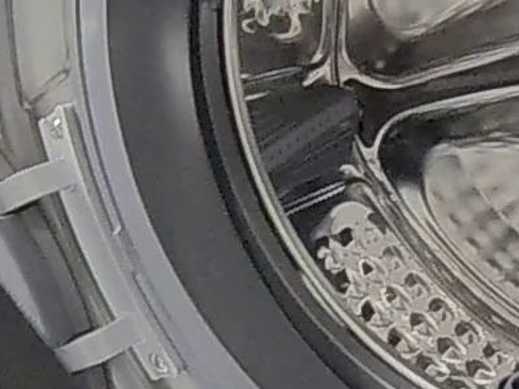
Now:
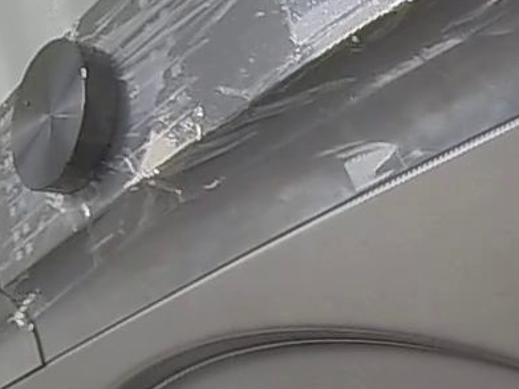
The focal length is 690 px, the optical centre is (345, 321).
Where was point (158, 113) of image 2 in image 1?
out of view
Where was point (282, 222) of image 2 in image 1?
out of view
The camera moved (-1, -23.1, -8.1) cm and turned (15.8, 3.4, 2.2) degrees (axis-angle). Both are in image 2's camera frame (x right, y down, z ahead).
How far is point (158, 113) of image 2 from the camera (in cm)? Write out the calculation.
In image 1: out of view, so can't triangulate
Depth: about 22.6 cm
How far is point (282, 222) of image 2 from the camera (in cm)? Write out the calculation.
In image 1: out of view, so can't triangulate
Depth: about 21.4 cm
